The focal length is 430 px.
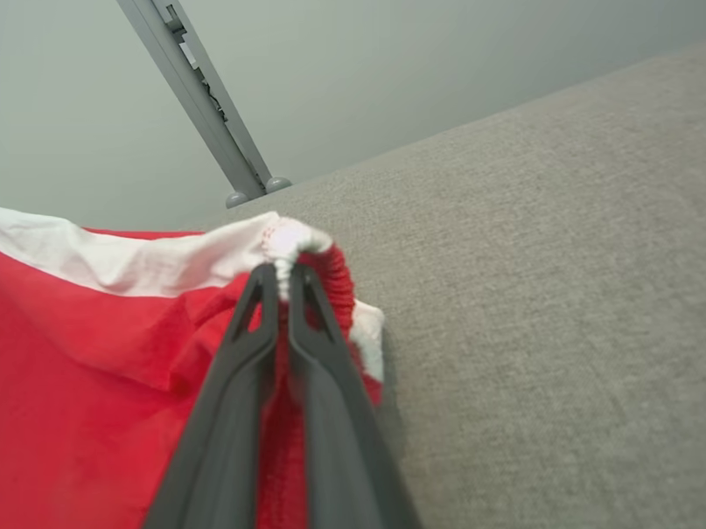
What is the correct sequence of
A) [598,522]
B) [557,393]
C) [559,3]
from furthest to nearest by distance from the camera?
1. [559,3]
2. [557,393]
3. [598,522]

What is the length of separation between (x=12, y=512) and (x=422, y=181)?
0.858 feet

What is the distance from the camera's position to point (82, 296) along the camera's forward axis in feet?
0.558

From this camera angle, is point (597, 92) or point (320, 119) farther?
point (320, 119)

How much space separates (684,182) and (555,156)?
0.060 m

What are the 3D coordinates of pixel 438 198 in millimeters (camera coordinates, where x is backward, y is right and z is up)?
(-244, 46, 37)

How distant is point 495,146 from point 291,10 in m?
0.341

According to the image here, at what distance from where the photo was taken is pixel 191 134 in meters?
0.566

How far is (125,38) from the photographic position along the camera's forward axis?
18.87 inches

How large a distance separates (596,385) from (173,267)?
5.68 inches

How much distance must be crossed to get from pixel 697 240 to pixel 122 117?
0.606 meters

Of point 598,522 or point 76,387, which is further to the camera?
point 76,387

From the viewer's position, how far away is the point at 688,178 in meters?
0.194

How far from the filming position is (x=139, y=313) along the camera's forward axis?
0.158 metres

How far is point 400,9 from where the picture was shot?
19.15 inches

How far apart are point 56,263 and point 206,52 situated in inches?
16.50

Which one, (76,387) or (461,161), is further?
(461,161)

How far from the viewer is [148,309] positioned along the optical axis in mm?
158

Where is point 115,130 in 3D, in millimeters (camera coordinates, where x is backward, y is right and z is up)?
(-551, -332, 189)

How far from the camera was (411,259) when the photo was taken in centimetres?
21.0

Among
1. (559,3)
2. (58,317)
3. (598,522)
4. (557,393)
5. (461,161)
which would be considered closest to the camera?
(598,522)

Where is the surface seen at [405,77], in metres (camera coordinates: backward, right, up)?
(-0.538, 0.063, 0.232)

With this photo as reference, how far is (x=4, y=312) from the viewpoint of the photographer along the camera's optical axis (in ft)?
0.639
